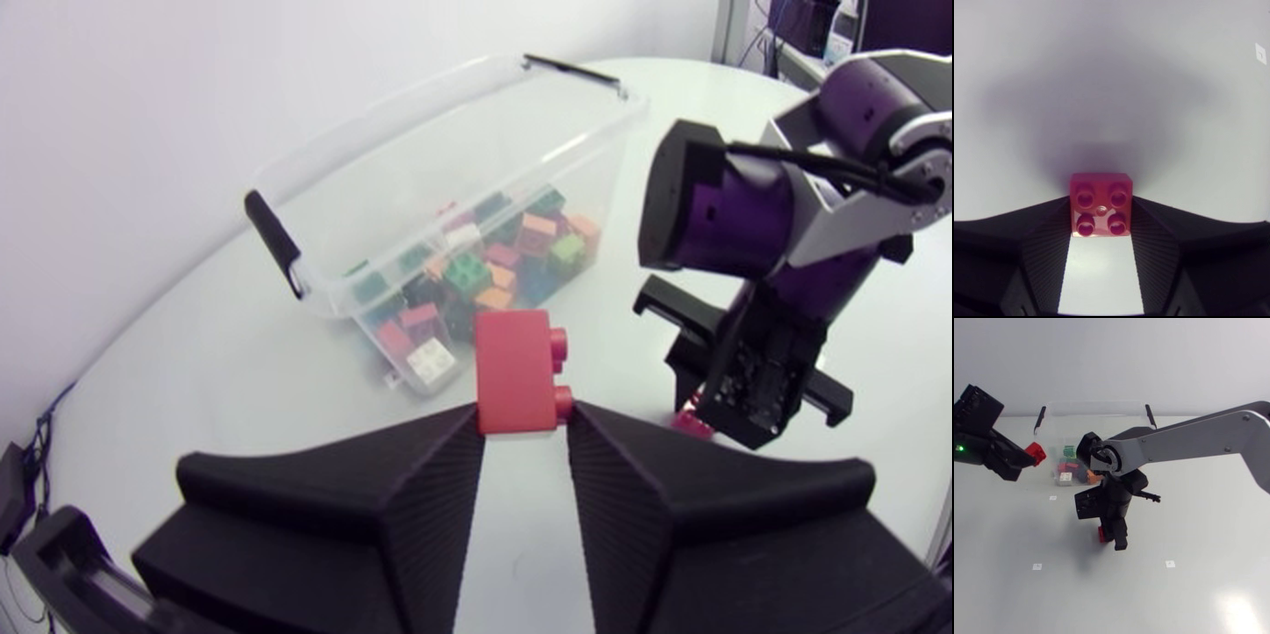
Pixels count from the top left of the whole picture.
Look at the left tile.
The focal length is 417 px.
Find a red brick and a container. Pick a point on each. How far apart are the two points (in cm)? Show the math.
Red brick: at (521, 374), depth ~ 10.7 cm
Container: at (306, 182), depth ~ 29.9 cm
Difference in the image plane ~ 21.3 cm
Depth difference = 29.9 - 10.7 = 19.2 cm
Distance = sqrt(difference in the image plane**2 + depth difference**2) = sqrt(21.3**2 + 19.2**2) = 28.7 cm
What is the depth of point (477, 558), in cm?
25.4
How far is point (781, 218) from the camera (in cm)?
15.3
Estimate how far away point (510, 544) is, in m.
0.260
